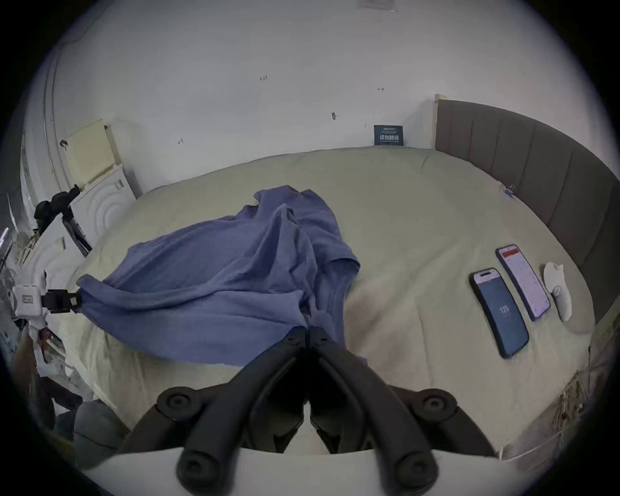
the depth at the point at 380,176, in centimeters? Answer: 51.6
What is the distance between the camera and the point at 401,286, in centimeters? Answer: 23.7
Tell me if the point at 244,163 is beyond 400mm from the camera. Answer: yep
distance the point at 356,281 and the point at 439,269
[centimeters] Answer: 14.0
